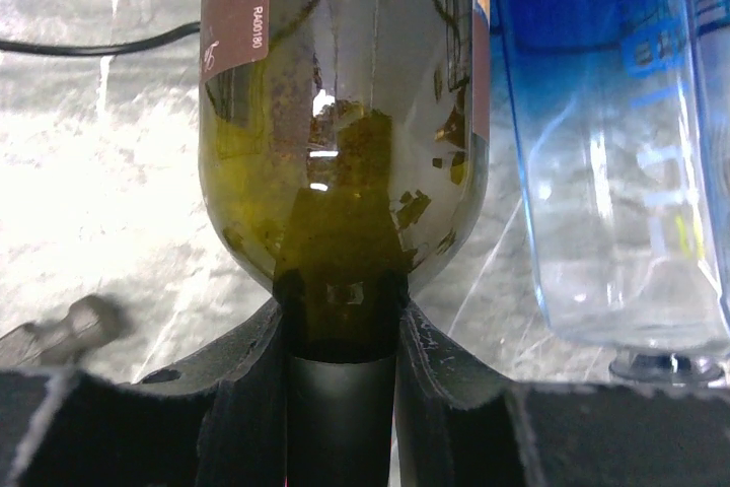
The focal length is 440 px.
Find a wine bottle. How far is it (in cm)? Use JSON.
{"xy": [345, 83], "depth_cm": 8.4}
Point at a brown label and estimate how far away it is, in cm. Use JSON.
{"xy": [234, 19], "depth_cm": 8.7}
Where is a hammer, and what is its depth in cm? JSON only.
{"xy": [34, 345], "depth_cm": 13.9}
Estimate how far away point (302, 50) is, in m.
0.083
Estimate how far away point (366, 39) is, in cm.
8.2
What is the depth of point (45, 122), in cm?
15.1
